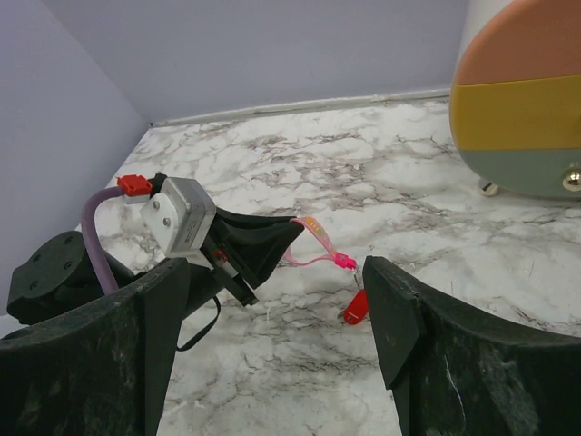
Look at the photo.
How far forward along the gripper's pointing direction does the key seen at column 355, row 308 sit relative to the gripper's fingertips?
Answer: 10.3 cm forward.
Could you estimate how far the strap seen at column 320, row 238 is from the fingertips of the gripper?
Answer: About 23.9 cm from the strap seen at column 320, row 238.
Left or right of the gripper: the key seen at column 355, row 308?
Answer: I'm going with right.
